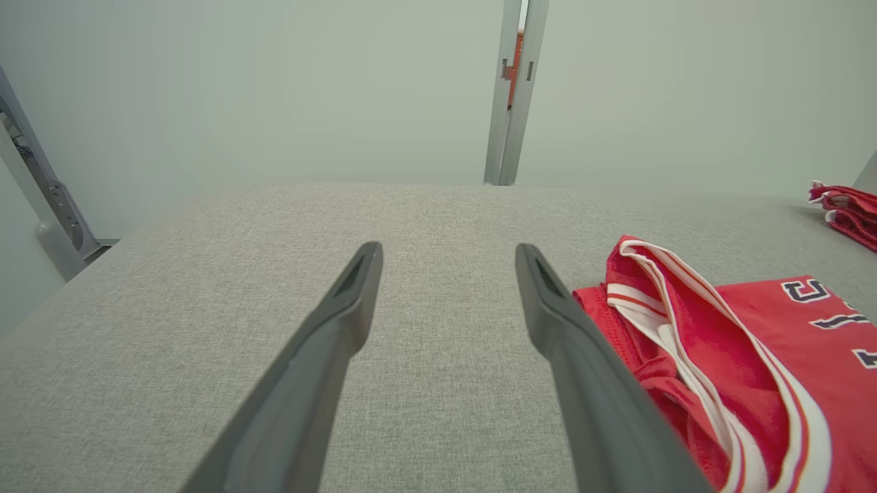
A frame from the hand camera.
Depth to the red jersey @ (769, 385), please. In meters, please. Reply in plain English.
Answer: Estimated at 0.170 m.
